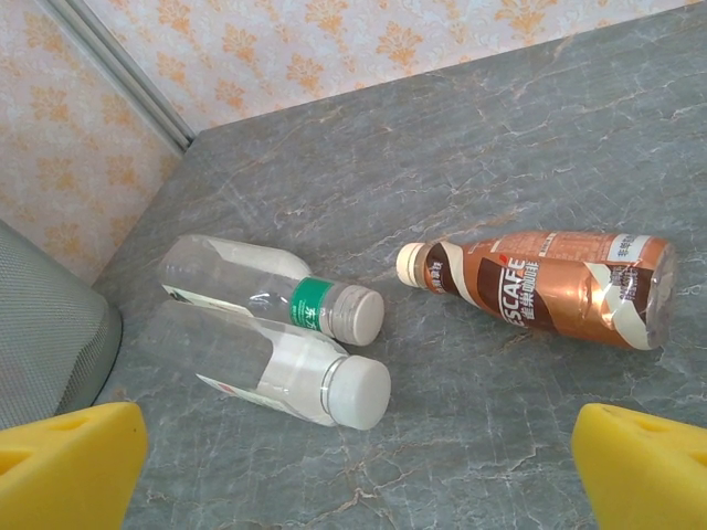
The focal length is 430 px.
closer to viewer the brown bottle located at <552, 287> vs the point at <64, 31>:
The brown bottle located at <552, 287>
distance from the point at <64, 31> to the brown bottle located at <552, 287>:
28 in
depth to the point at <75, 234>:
24 in
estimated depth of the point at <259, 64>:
24 in
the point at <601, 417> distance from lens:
3 in
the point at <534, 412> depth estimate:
10 in
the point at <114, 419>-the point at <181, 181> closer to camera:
The point at <114, 419>
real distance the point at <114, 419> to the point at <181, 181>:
24 in
